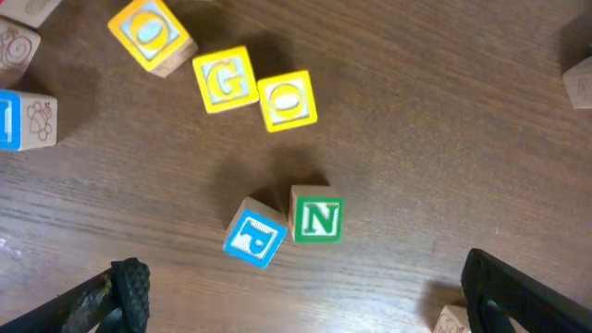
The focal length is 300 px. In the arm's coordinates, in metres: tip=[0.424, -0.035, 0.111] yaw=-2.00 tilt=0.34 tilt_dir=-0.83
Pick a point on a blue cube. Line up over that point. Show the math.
Blue cube: at (254, 238)
Where the gripper would land: (272, 190)
Offset right in the image ≈ -0.012 m
Offset up in the image ≈ -0.023 m
Image right, in the arm's axes = (cos(yaw), sin(yaw)) = (cos(-2.00), sin(-2.00)) = (-0.416, -0.909)
Image up, in the arm's axes = (-sin(yaw), cos(yaw)) = (0.909, -0.416)
Move = offset right · image right + offset up · image up = -0.012 · (-0.416, -0.909) + (-0.023) · (0.909, -0.416) = (-0.016, 0.020) m
New position = tip + move = (0.424, -0.035) + (-0.016, 0.020) = (0.408, -0.015) m
Length of the move = √((-0.016)² + 0.020²) = 0.026 m
Lined up already (within 0.02 m)? 0.026 ≥ 0.02, so no
